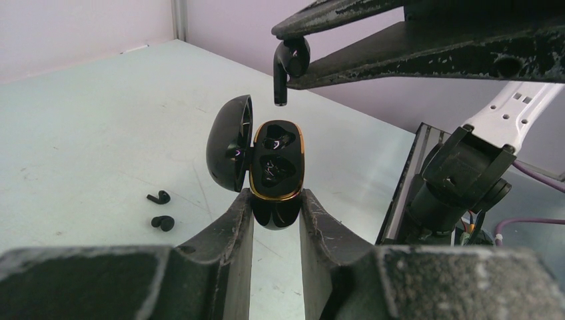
lens-to-point (x=465, y=191) distance ... 0.323 m
distance from camera to point (x=297, y=212) ... 0.122 m
point (x=414, y=58) vs point (x=536, y=237) nearer ... point (x=414, y=58)
point (x=340, y=249) distance to camera ... 0.074 m
nearer of point (x=368, y=52) and point (x=148, y=17) ... point (x=368, y=52)
point (x=465, y=191) → point (x=368, y=52) length ... 0.283 m
point (x=340, y=249) to point (x=536, y=237) straight line ... 0.533 m
